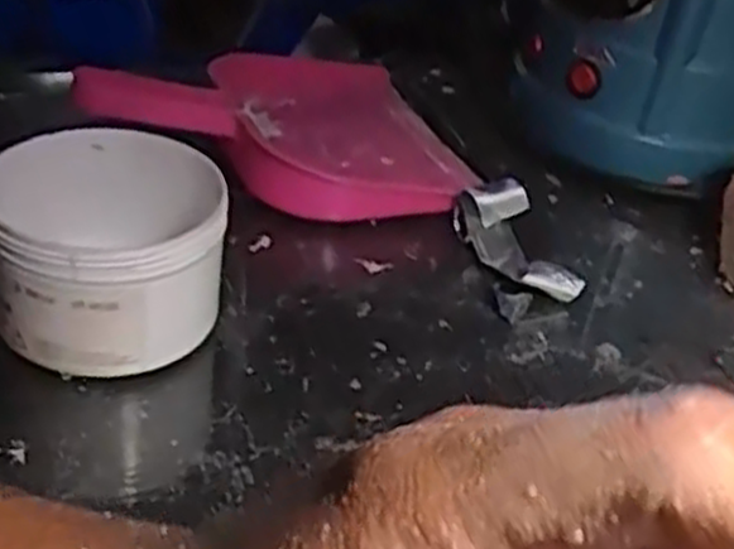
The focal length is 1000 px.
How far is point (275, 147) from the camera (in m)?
0.521
